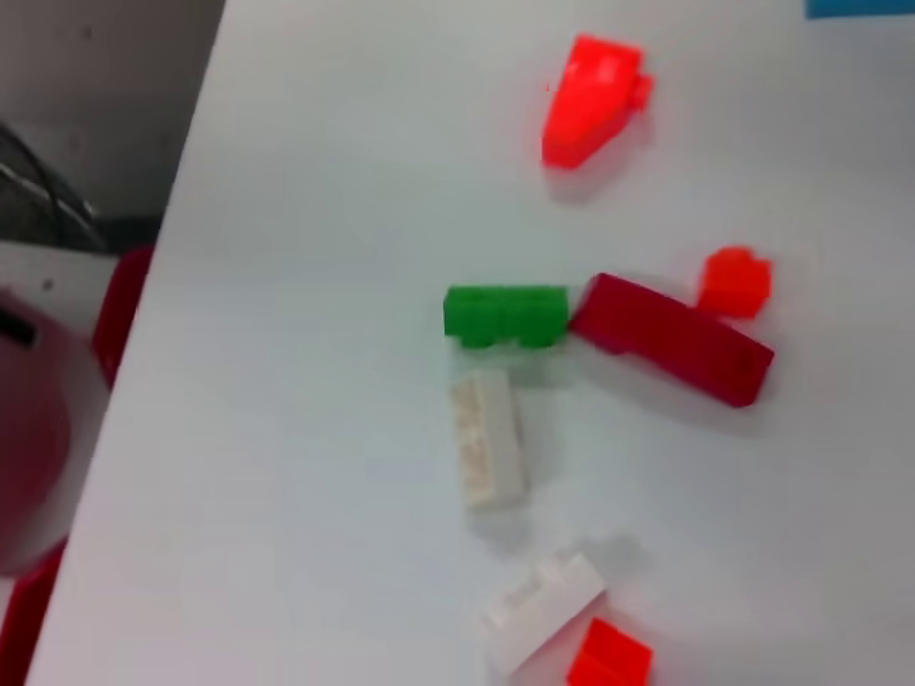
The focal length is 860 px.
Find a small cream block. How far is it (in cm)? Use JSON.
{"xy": [491, 458], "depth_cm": 20.7}
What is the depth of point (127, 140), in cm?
82.8
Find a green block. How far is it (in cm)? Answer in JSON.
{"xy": [483, 315], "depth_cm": 21.6}
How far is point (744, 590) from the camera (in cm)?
20.4
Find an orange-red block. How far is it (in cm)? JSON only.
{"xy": [602, 86], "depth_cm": 23.3}
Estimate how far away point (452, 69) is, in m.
0.255
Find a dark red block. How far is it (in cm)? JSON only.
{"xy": [621, 317], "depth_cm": 21.7}
